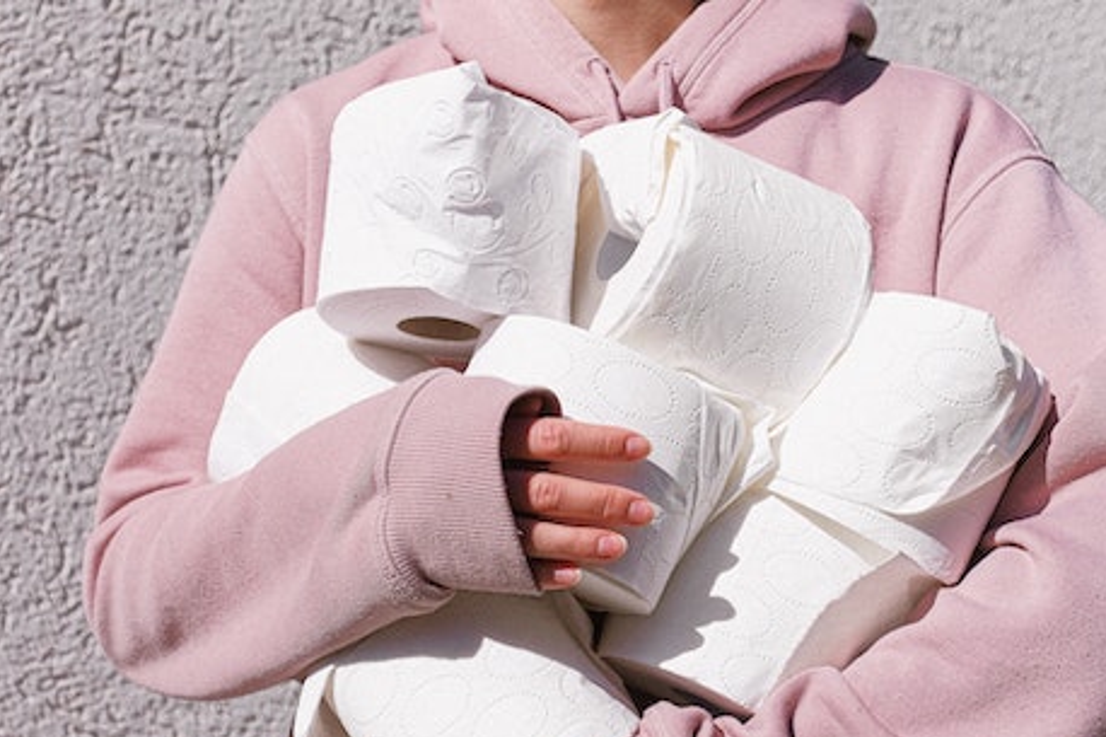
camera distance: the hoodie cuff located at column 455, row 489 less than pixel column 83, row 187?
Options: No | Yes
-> Yes
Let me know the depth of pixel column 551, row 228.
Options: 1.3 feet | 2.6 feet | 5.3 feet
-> 5.3 feet
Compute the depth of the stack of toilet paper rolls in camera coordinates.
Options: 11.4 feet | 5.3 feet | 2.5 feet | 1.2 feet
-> 5.3 feet
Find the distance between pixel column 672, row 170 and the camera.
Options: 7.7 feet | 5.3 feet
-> 5.3 feet
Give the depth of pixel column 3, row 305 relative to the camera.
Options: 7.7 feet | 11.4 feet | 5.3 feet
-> 7.7 feet
